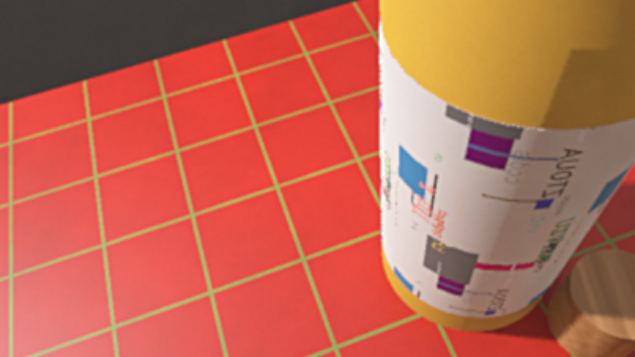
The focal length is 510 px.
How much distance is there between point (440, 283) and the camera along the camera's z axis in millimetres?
159

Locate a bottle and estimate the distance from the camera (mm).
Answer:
[531, 87], 85 mm

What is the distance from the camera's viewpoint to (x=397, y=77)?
0.357ft

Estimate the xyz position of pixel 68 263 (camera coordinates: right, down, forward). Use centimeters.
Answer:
(-10.6, 3.7, 22.1)

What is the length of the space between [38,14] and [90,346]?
1.561 feet

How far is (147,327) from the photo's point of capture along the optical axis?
0.200 m

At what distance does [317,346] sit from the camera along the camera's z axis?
0.188 m

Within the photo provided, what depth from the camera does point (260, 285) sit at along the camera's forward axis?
20.5 centimetres

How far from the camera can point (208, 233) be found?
0.222m

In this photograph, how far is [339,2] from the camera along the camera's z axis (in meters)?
0.662

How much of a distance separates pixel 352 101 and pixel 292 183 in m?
0.056

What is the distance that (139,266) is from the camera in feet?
0.709

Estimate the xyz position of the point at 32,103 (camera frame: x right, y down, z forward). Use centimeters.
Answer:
(-15.1, -4.0, 28.2)

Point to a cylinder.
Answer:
(609, 305)
